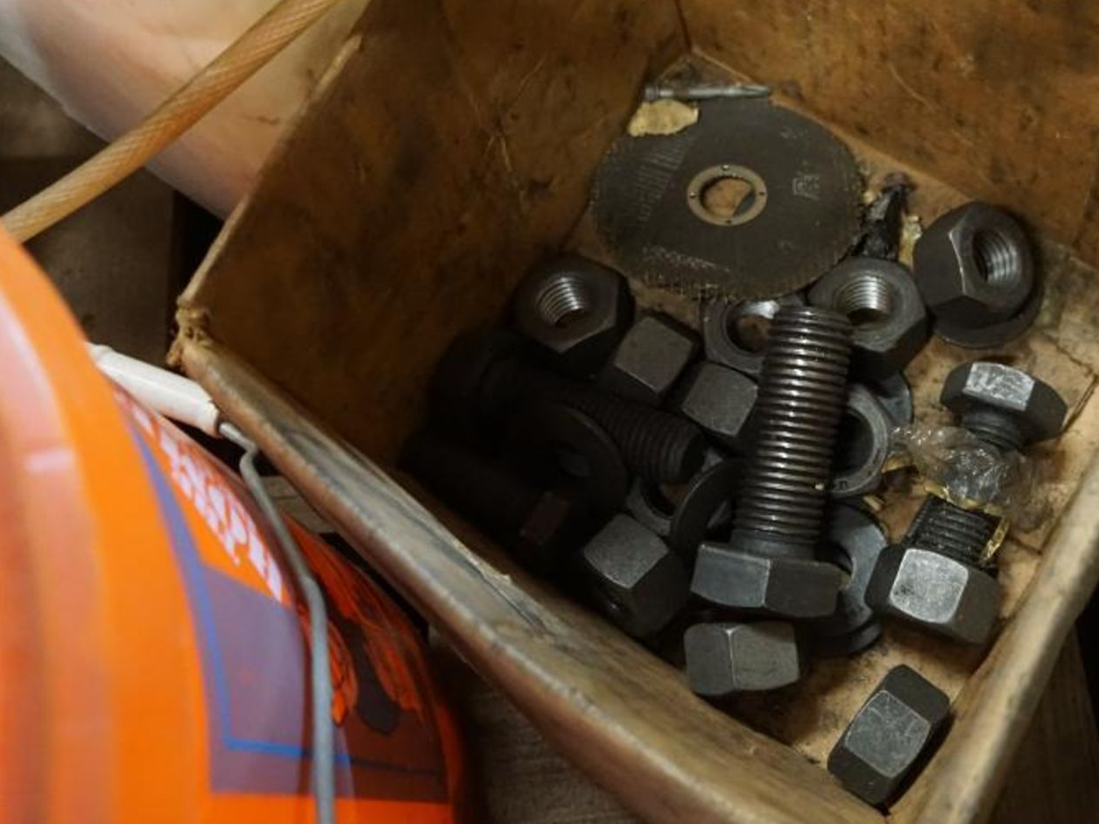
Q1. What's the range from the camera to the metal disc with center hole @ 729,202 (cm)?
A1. 66.4 cm

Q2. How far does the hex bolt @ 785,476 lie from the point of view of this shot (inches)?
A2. 22.9 in

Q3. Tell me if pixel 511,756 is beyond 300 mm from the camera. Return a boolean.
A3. True

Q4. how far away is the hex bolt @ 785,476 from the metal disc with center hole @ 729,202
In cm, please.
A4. 13.2 cm

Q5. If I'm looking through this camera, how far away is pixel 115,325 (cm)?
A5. 66.3 cm

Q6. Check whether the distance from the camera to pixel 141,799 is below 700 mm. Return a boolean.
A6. True

